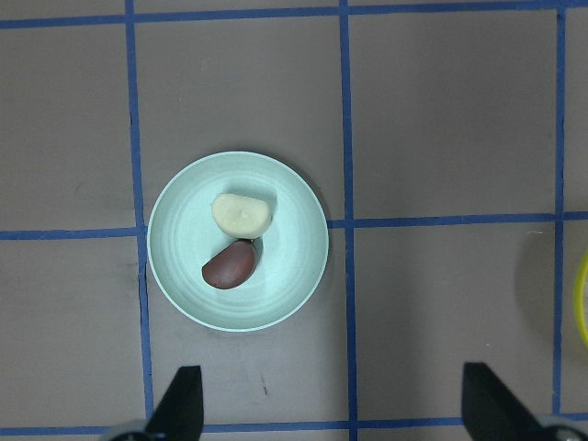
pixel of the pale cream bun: 242,214
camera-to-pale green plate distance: 49.1 centimeters
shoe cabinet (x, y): shoe cabinet not found
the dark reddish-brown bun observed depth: 45.1 centimeters
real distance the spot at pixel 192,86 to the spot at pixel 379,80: 21.4 centimeters
